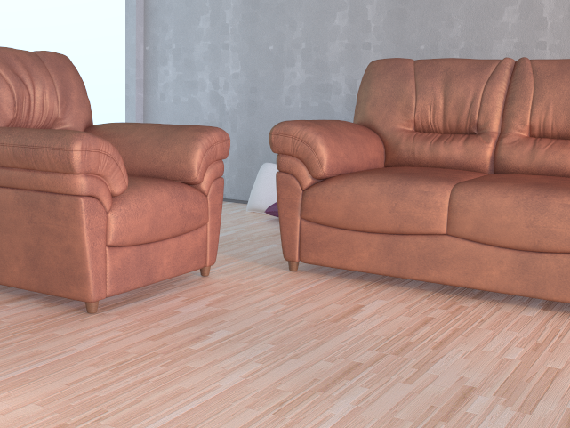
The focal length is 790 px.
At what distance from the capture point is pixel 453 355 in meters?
2.41

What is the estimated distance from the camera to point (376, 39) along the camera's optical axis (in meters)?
4.97

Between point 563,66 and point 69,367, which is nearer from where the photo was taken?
point 69,367

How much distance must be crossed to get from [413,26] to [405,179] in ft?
6.43

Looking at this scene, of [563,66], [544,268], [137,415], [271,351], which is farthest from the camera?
[563,66]

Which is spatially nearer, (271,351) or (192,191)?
(271,351)

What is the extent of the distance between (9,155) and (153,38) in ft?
11.0

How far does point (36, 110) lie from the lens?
10.5 ft

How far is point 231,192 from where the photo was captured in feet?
18.4

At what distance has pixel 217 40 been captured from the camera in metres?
5.53

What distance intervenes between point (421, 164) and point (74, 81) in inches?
63.7

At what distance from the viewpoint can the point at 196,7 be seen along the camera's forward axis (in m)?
5.58

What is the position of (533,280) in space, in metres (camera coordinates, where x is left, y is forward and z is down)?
(-0.92, 2.94, 0.25)

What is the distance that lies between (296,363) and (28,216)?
1.08 m

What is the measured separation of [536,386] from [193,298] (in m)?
1.30

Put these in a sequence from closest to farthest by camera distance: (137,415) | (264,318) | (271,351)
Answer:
(137,415), (271,351), (264,318)

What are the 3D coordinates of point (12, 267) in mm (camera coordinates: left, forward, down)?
(976, 2780, 190)

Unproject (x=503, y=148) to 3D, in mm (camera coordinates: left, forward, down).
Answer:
(-968, 3548, -290)

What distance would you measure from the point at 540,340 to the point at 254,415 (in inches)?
45.6

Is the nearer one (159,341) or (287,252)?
(159,341)

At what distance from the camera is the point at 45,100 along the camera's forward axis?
3.23 meters

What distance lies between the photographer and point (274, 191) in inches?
200

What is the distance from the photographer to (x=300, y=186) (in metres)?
3.38
